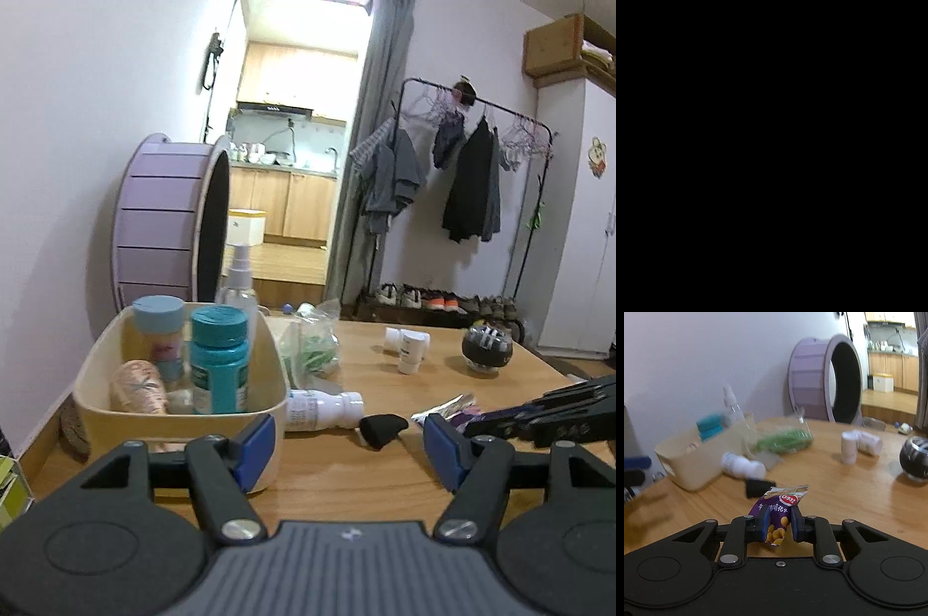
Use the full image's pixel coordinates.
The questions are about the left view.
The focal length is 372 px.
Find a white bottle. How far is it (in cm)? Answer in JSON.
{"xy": [322, 408], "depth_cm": 29.5}
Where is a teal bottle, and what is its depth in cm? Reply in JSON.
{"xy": [218, 360], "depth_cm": 25.7}
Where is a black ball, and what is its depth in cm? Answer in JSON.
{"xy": [487, 348], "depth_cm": 45.9}
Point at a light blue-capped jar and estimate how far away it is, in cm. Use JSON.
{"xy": [159, 330], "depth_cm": 29.0}
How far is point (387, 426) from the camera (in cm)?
30.5
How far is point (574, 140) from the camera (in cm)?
171.9
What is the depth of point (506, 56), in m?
1.876
